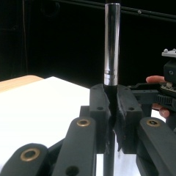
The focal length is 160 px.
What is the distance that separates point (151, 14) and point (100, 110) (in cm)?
107.9

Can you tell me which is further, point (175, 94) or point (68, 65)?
point (68, 65)

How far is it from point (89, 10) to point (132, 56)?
46.3 centimetres

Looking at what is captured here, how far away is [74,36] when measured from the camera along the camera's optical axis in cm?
126.9

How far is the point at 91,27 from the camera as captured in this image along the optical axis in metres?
1.183

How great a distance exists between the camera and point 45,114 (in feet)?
1.171

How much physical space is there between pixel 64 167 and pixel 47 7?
1.503 meters

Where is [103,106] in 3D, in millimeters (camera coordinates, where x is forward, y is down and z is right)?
(80, 9, 8)

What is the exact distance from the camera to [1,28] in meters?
1.167

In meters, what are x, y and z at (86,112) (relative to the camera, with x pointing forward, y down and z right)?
(0.085, 0.013, 0.000)

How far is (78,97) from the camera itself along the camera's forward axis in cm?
46.5

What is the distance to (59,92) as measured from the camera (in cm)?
47.8

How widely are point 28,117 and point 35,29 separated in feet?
3.995

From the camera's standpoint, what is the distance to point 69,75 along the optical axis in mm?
1388

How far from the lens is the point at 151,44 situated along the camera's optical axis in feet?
3.355

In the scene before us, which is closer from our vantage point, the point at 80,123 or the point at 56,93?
the point at 80,123

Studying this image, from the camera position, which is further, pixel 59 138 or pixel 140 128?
pixel 59 138
